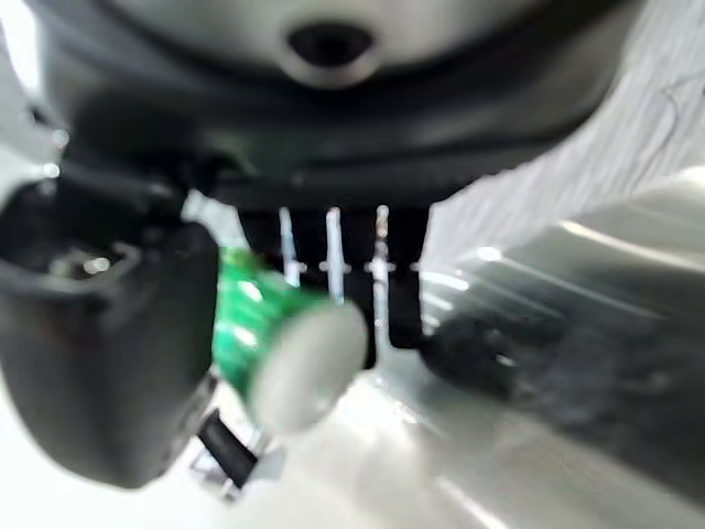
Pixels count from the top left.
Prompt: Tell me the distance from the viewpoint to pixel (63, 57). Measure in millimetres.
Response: 60 millimetres.

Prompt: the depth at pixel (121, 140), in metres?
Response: 0.073 metres.

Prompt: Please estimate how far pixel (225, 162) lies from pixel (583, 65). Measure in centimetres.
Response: 8.3 centimetres.

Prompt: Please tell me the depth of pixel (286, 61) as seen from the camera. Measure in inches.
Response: 2.4 inches.

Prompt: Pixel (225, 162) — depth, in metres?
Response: 0.081 metres.

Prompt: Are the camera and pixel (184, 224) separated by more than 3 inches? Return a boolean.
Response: True

